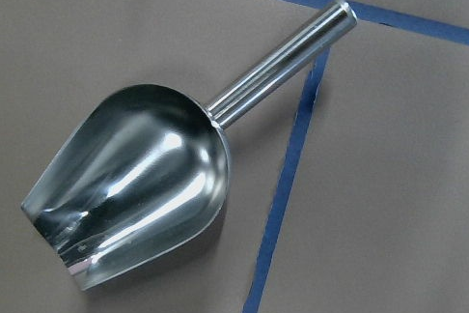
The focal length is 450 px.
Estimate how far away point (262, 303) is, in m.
0.30
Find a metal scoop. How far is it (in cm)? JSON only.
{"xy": [135, 184], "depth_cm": 28.0}
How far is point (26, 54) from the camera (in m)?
0.31
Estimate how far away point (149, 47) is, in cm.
30.1
